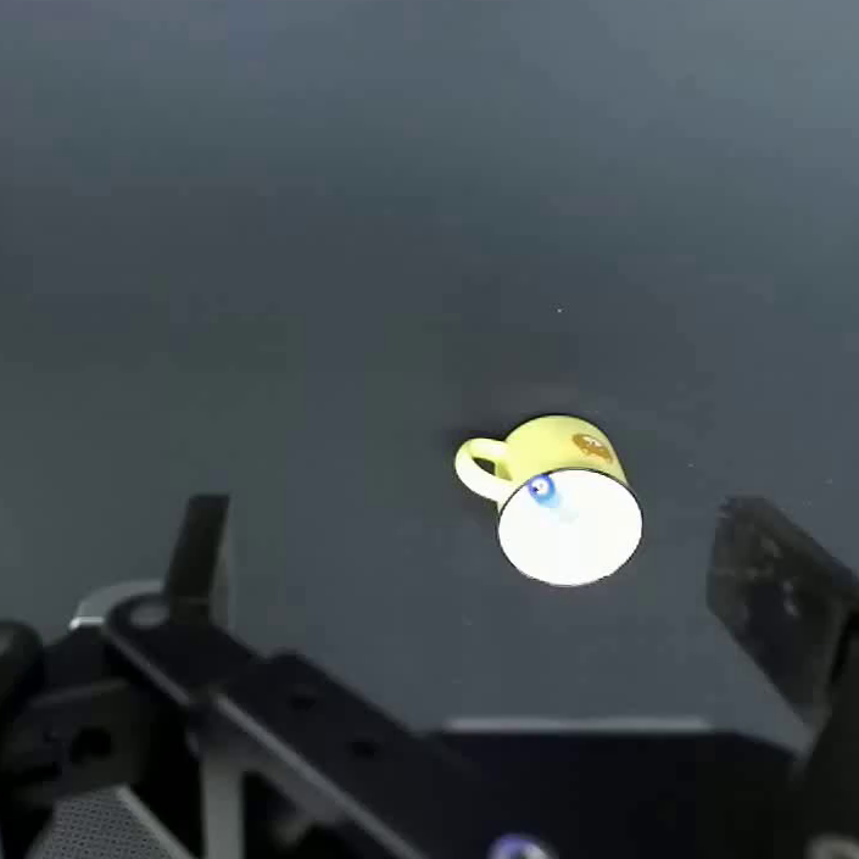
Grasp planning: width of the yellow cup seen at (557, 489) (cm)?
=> around 9.1 cm
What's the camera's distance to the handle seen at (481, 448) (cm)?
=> around 64.3 cm
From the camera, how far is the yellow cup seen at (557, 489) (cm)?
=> around 57.7 cm
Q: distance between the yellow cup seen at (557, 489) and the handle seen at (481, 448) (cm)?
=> around 7.9 cm
